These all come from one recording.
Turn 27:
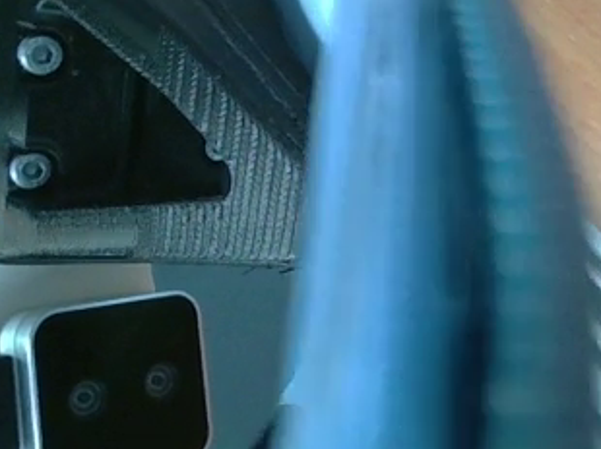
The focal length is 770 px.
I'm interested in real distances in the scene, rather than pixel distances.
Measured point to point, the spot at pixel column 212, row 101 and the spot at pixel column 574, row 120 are 0.357 m apart.
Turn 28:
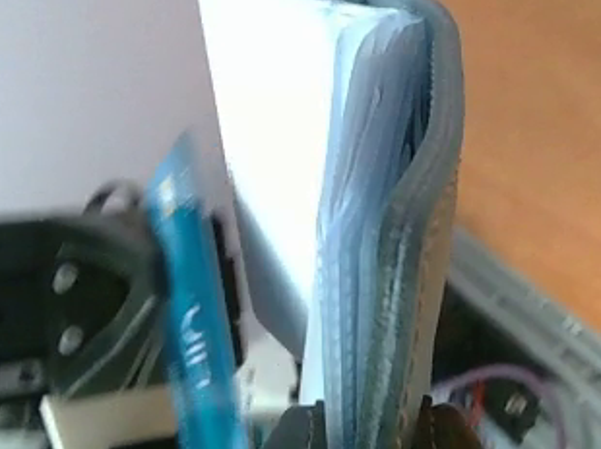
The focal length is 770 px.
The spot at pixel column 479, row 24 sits 0.592 m from the camera.
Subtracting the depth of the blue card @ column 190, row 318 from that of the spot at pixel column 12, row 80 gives 0.524 m.
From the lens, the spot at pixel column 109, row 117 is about 0.781 m away.
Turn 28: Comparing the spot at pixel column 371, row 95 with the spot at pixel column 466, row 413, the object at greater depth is the spot at pixel column 466, row 413.
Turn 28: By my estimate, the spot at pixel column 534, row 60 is 0.530 m from the camera.
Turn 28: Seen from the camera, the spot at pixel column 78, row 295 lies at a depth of 0.271 m.
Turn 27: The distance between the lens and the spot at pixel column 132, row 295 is 0.199 m.
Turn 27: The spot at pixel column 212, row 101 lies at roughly 0.110 m from the camera.
